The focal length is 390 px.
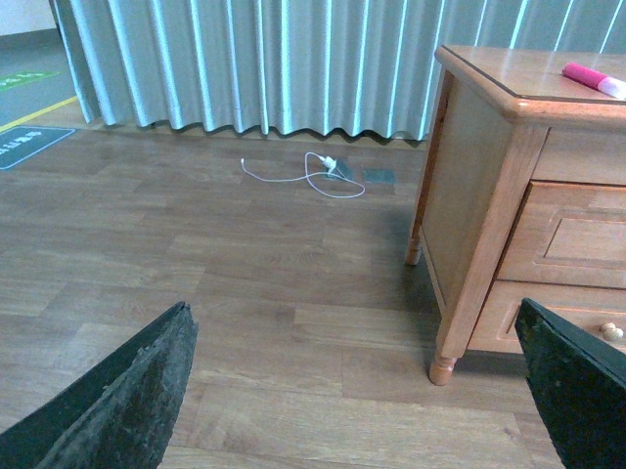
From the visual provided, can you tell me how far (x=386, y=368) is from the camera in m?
0.732

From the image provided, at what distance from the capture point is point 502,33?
4.531ft

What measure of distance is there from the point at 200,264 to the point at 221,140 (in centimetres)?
83.3

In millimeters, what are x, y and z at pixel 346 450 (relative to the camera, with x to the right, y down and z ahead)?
(53, 326, 599)

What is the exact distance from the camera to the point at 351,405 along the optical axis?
0.665 m

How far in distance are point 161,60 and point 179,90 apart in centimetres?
13.3

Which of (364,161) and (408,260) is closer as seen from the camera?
(408,260)

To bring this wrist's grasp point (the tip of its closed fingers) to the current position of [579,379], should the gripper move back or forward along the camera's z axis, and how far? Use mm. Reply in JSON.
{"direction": "back", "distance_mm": 25}

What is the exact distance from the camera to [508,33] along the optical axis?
4.512 feet

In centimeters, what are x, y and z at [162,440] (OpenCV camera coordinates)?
(-3.4, 4.6, 8.9)

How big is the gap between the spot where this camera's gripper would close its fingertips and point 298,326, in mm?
735

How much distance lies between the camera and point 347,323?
2.718 feet

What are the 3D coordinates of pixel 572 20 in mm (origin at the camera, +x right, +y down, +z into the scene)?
(899, -761, 1336)

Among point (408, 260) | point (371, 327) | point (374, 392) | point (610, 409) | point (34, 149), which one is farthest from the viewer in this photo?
point (34, 149)

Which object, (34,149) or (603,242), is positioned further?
(34,149)

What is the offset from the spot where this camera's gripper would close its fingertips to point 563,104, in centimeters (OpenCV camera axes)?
(25.0, -16.2, 29.6)

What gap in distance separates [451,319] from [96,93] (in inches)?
65.24

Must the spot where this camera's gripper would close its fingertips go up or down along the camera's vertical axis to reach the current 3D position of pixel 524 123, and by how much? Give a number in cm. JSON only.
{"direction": "up", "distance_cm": 14.5}

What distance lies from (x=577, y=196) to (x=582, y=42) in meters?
1.279

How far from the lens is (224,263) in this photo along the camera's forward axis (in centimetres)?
98.0

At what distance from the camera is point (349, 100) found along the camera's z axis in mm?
1604

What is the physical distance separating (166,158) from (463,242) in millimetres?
1218

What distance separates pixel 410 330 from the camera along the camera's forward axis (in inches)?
32.17

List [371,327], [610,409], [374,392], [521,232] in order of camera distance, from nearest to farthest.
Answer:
[610,409] < [521,232] < [374,392] < [371,327]

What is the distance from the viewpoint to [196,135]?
1681mm

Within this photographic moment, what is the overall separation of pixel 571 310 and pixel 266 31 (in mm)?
1366

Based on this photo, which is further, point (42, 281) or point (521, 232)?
point (42, 281)
